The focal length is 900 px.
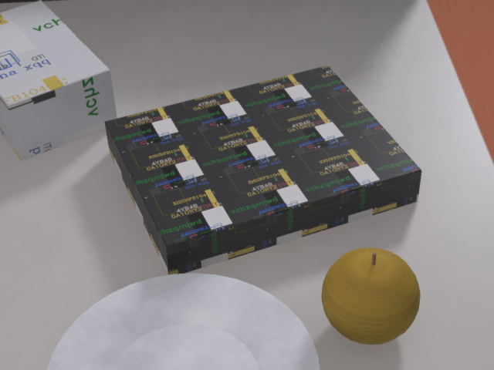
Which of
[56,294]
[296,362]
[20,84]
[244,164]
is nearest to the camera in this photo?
[296,362]

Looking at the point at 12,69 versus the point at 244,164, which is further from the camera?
the point at 12,69

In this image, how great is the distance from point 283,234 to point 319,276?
0.047 metres

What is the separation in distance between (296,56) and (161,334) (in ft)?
1.292

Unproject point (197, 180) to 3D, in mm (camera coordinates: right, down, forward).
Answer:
(-41, -3, 734)

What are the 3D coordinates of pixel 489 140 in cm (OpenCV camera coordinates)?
(63.1, -11.5, 233.4)

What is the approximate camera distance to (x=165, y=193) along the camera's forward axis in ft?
2.373

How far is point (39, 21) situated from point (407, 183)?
0.400 m

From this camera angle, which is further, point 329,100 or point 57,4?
point 57,4

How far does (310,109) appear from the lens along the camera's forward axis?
0.806m

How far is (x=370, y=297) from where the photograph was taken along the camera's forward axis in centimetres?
60.4

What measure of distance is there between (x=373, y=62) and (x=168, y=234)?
0.348 meters

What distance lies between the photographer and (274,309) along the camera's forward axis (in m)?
0.654

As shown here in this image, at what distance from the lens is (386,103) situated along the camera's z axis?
0.871 metres

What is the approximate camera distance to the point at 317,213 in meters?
0.721

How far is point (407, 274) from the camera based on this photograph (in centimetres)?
61.9

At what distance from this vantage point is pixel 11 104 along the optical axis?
77.8cm

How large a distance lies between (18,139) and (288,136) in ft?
0.791

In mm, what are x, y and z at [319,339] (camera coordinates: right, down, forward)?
(53, 112, 650)

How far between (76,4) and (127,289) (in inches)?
18.80

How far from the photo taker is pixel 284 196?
71.6 centimetres

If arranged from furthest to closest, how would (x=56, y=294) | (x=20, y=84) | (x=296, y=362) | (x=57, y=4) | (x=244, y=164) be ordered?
(x=57, y=4) > (x=20, y=84) > (x=244, y=164) > (x=56, y=294) > (x=296, y=362)

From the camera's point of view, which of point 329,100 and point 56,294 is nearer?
point 56,294
